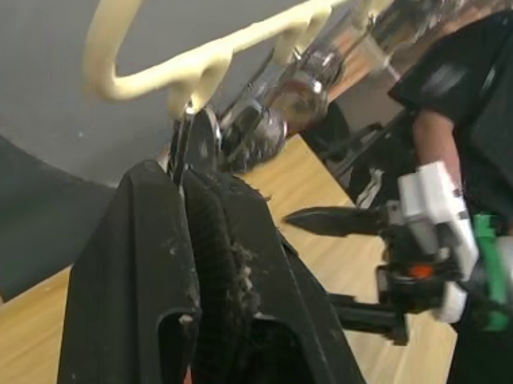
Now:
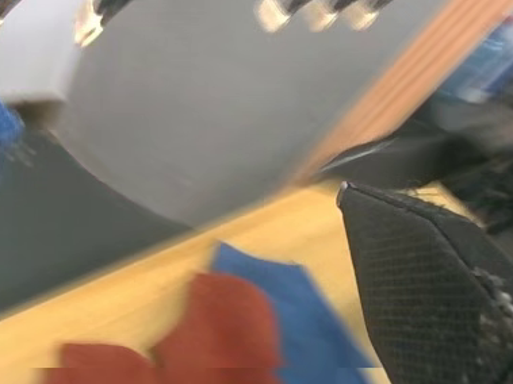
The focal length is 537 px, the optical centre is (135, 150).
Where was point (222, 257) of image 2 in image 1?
hidden
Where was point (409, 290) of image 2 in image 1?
on the gripper
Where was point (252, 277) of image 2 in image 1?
hidden
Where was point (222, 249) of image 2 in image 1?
hidden
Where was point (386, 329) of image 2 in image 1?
on the gripper
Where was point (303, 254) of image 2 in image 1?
hidden
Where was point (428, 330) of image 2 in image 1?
on the gripper
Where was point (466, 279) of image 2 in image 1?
on the gripper
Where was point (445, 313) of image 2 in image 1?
on the gripper
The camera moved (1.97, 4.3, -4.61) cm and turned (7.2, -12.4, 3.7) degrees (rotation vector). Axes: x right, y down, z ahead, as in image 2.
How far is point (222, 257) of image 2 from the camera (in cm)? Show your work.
Same point in image 1: hidden, so can't triangulate
Depth by eye ≈ 40.3 cm
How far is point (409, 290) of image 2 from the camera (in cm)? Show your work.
Same point in image 1: it moves with the camera, so can't triangulate
Depth by eye ≈ 8.1 cm
